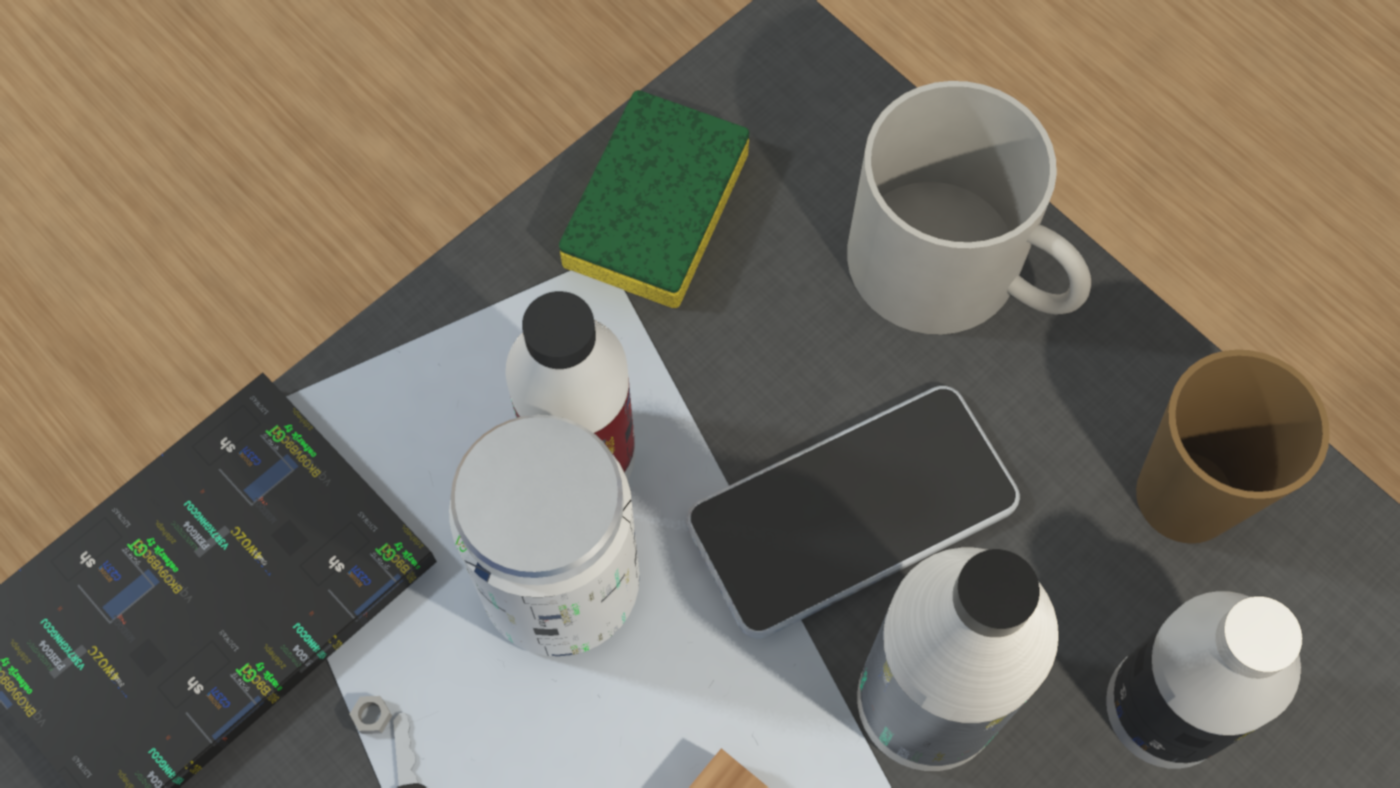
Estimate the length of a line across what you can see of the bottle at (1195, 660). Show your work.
Actual size: about 5.6 cm
Endpoints: (1169, 617), (1242, 736)
Apparent size = sqrt((1242 - 1169)^2 + (736 - 617)^2) = 140 px
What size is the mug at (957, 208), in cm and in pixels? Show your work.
Actual size: about 12.6 cm
Endpoints: (936, 83), (978, 324)
Apparent size = sqrt((978 - 936)^2 + (324 - 83)^2) = 245 px
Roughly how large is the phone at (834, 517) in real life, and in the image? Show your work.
Actual size: about 15.3 cm
Endpoints: (713, 578), (988, 441)
Apparent size = sqrt((988 - 713)^2 + (578 - 441)^2) = 307 px
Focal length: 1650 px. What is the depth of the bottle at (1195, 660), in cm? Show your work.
Depth = focal length * actual size / apparent size = 1650 * 5.6 / 140 = 66.0 cm
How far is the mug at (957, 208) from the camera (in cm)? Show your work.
Depth = focal length * actual size / apparent size = 1650 * 12.6 / 245 = 84.9 cm
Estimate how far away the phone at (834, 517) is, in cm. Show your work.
Depth = focal length * actual size / apparent size = 1650 * 15.3 / 307 = 82.2 cm
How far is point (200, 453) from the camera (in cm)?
80.7
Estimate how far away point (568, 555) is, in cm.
66.7
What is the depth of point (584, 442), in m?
0.686
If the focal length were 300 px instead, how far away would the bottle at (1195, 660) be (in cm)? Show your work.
Depth = focal length * actual size / apparent size = 300 * 5.6 / 140 = 12.0 cm
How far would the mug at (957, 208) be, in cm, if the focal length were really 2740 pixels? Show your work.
Depth = focal length * actual size / apparent size = 2740 * 12.6 / 245 = 140.9 cm
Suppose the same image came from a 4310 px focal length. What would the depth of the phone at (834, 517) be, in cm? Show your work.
Depth = focal length * actual size / apparent size = 4310 * 15.3 / 307 = 214.8 cm
